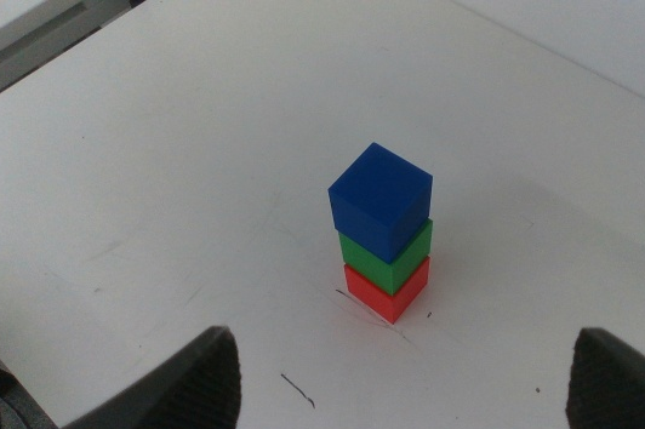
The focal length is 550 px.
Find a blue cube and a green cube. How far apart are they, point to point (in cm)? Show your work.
Blue cube: pixel (381, 189), depth ≈ 35.0 cm
Green cube: pixel (386, 274), depth ≈ 39.3 cm
Difference across the image ≈ 5.9 cm
Depth difference = 39.3 − 35.0 = 4.3 cm
Straight-line distance = √(difference across the image² + depth difference²) = √(5.9² + 4.3²) = 7.3 cm
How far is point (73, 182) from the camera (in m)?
0.553
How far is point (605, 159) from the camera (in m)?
0.555
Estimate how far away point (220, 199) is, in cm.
53.3
